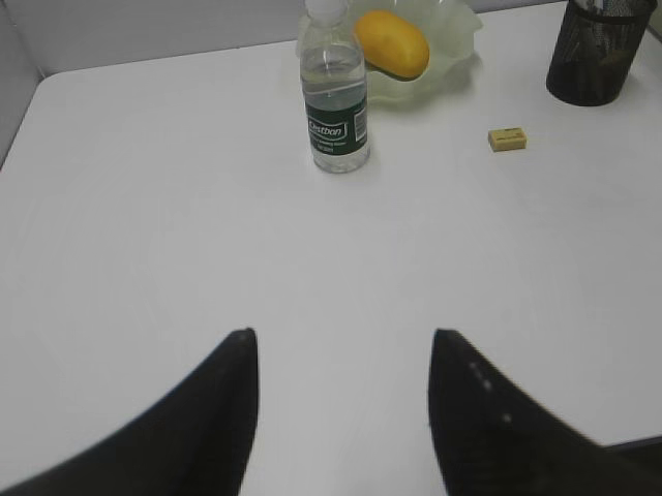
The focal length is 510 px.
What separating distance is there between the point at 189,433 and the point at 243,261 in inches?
14.77

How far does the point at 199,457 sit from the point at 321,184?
43.5 centimetres

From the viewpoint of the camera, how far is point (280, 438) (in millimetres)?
343

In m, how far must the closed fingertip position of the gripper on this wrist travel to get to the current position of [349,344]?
0.271

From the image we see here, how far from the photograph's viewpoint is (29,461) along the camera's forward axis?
0.345m

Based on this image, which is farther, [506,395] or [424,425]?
[424,425]

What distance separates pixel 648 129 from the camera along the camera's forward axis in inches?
20.54

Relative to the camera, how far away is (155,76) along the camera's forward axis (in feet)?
2.167

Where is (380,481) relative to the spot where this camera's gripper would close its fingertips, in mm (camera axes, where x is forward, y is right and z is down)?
(201, 29, 127)

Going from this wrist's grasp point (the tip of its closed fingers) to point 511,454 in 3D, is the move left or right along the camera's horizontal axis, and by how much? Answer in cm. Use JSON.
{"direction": "right", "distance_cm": 2.3}

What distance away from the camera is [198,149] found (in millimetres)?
556

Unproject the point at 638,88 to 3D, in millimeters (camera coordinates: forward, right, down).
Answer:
(569, 342, -156)

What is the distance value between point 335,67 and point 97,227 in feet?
0.884

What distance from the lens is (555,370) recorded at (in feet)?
1.183

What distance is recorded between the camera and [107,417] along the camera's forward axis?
362 mm

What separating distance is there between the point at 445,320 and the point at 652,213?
21.8cm

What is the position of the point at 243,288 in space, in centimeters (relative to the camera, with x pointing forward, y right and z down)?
(42.7, -7.3, 5.1)

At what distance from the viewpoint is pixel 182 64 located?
677mm

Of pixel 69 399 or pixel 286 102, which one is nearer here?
pixel 69 399

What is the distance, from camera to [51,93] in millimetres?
653

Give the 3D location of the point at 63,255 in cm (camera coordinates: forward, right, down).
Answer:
(46.7, -24.3, 2.5)

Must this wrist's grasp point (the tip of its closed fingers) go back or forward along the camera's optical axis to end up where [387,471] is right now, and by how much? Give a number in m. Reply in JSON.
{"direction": "forward", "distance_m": 0.204}

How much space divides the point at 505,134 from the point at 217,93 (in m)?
0.341

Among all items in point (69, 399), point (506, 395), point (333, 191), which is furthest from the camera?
point (333, 191)

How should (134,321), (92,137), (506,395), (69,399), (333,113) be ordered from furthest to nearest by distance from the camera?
(92,137), (333,113), (134,321), (69,399), (506,395)

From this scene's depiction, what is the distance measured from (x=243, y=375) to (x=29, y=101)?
2.207ft

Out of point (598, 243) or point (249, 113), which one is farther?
point (249, 113)
